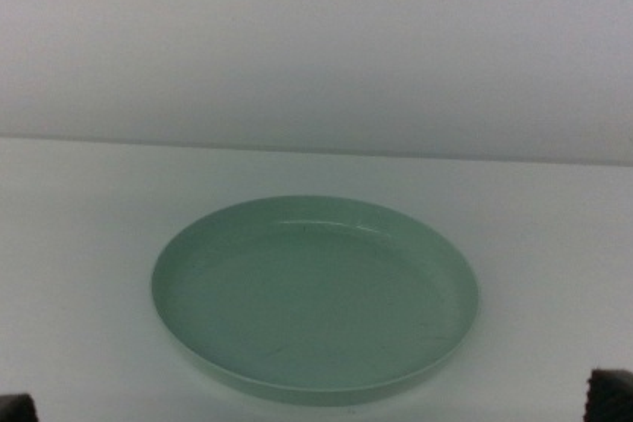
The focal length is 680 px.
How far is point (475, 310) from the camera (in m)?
0.393
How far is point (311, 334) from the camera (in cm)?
38.4
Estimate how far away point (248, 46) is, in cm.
58.2
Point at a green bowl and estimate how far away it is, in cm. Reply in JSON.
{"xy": [314, 293], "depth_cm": 41.6}
